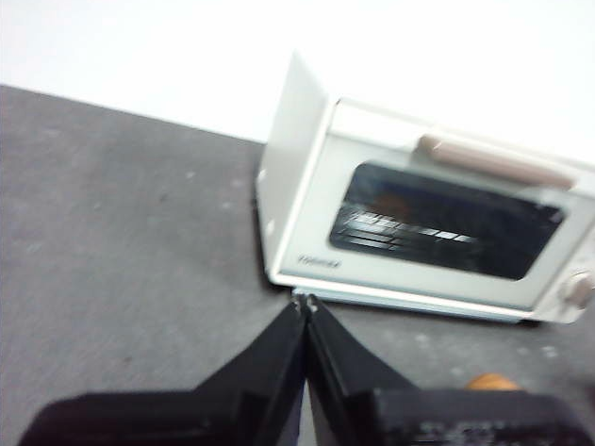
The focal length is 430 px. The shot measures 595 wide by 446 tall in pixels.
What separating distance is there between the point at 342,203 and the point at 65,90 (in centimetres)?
55.4

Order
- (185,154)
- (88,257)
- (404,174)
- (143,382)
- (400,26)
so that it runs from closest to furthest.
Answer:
(143,382)
(404,174)
(88,257)
(185,154)
(400,26)

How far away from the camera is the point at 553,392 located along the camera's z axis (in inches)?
16.37

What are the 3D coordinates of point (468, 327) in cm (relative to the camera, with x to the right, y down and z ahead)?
(18.8, 11.5, 47.0)

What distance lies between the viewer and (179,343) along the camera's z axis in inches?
13.33

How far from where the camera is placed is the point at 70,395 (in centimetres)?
27.8

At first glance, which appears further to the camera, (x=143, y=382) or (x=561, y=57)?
(x=561, y=57)

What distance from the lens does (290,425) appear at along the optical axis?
97mm

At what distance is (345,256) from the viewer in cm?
39.7

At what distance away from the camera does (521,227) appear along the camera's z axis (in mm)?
409

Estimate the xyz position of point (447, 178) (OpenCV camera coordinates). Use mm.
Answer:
(128, -38, 365)

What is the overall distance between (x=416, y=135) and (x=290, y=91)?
0.163 meters

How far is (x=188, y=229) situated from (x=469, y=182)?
29.5 centimetres

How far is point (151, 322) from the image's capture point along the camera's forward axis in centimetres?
34.8

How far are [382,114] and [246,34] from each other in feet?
1.442

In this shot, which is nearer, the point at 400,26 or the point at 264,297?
the point at 264,297

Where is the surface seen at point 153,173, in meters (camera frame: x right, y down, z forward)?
(-0.191, -0.066, 0.571)

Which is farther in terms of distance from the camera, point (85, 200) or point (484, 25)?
point (484, 25)

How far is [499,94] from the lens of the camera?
78.3 centimetres

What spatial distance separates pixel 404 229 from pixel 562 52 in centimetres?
60.2

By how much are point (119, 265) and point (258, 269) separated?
135 millimetres

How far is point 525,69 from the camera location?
2.495ft

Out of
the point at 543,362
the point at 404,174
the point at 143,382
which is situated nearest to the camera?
the point at 143,382
